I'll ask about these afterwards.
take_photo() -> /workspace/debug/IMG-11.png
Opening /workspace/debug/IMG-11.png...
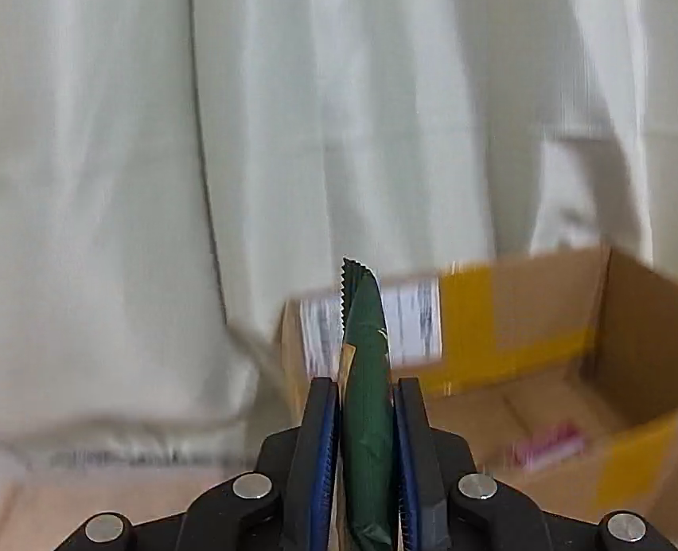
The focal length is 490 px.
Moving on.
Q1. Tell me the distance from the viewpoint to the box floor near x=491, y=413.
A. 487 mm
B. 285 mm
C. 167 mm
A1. A. 487 mm

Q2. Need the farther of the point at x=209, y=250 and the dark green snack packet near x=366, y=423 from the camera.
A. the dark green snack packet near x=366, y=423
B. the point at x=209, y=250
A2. B. the point at x=209, y=250

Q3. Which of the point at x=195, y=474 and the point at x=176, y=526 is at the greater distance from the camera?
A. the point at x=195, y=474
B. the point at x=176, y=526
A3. A. the point at x=195, y=474

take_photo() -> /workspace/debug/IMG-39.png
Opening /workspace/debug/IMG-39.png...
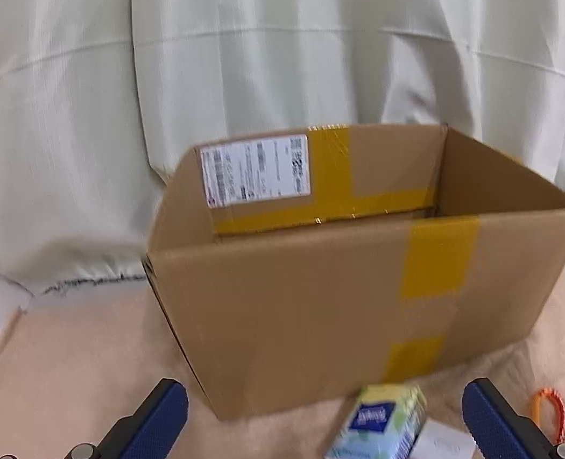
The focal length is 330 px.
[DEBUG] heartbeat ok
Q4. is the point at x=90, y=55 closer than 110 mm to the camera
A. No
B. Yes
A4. A. No

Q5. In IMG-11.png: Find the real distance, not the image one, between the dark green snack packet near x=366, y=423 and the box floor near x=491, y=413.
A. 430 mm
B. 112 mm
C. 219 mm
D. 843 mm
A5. A. 430 mm

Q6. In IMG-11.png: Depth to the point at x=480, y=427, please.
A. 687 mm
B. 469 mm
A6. B. 469 mm

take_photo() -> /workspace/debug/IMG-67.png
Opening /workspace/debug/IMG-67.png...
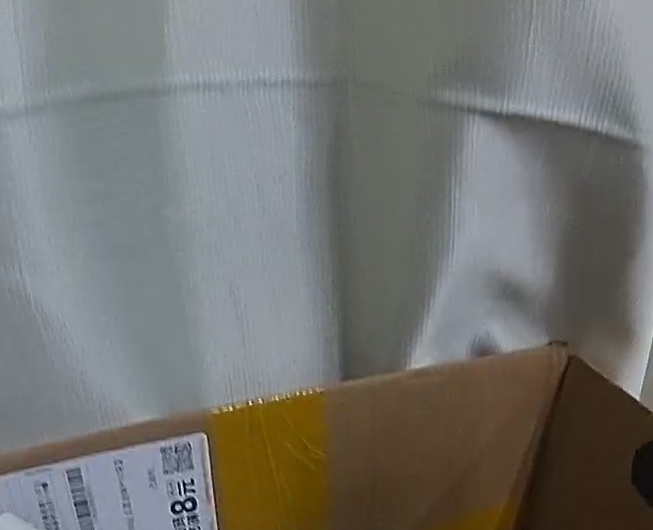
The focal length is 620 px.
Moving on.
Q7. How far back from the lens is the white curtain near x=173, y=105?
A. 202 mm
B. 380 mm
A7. A. 202 mm

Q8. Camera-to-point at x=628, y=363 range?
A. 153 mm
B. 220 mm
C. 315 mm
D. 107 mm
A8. C. 315 mm

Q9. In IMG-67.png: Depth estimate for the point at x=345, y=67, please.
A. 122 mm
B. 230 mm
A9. B. 230 mm

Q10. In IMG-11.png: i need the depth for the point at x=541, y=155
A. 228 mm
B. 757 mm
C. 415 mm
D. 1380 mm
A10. C. 415 mm

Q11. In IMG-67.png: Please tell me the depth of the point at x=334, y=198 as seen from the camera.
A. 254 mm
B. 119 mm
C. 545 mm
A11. A. 254 mm

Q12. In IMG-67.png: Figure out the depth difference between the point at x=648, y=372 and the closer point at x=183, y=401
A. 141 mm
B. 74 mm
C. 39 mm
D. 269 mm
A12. B. 74 mm

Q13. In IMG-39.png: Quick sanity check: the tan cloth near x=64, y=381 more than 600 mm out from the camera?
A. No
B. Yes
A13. A. No

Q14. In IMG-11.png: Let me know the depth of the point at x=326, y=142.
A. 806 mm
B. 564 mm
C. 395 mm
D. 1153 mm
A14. C. 395 mm

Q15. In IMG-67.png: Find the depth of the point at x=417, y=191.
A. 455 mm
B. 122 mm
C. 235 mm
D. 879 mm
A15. C. 235 mm

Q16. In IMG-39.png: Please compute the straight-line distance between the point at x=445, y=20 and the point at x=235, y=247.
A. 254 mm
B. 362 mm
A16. B. 362 mm

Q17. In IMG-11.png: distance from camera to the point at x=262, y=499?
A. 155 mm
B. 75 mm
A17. B. 75 mm

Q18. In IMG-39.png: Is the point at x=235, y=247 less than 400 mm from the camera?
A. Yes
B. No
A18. A. Yes

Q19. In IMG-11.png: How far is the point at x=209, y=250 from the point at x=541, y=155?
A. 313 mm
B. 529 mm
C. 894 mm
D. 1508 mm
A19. A. 313 mm

